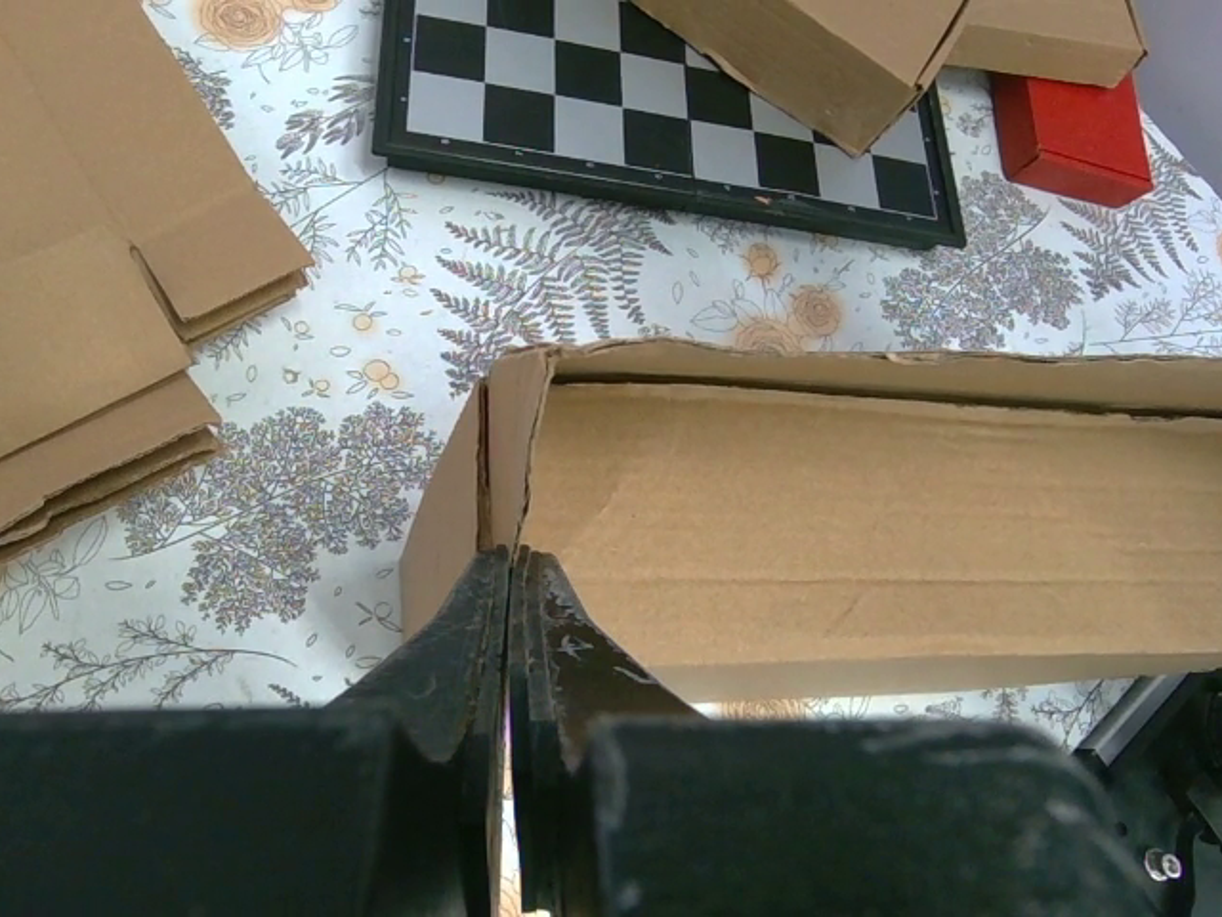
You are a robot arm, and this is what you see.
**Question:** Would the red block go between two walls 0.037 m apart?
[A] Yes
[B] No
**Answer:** B

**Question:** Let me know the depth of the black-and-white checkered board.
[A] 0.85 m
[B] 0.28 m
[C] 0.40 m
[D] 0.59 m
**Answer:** C

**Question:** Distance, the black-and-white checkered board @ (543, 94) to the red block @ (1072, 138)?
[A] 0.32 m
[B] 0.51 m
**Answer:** A

